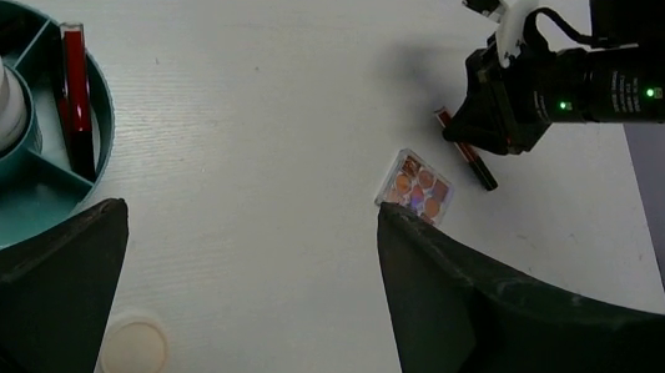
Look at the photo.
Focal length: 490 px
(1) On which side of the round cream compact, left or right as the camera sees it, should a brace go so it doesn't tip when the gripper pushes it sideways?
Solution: left
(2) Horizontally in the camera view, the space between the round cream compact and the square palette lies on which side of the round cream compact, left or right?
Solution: right
